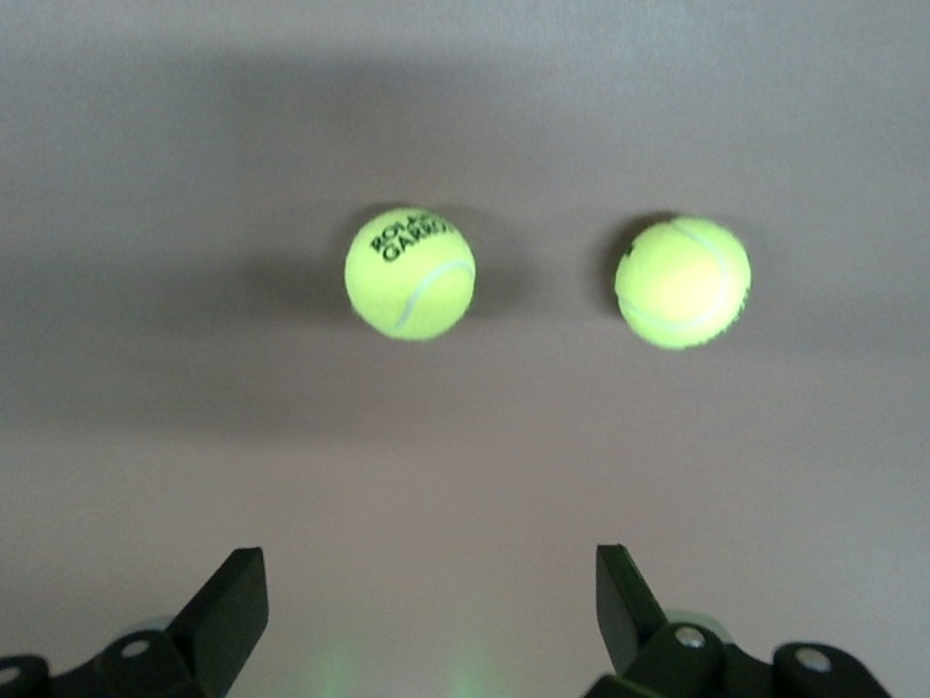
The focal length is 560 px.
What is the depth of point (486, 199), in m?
0.309
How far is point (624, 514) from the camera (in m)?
0.418
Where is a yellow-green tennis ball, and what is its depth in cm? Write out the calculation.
Pixel: (683, 279)
Endpoints: (617, 299), (748, 266)
Span in pixels = sqrt((748 - 617)**2 + (299 - 266)**2) = 135 px
Real span ~ 6.4 cm
Distance from the camera = focal length * real span / span in pixels = 560 * 6.4 / 135 = 26.5 cm
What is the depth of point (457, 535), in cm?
43.1
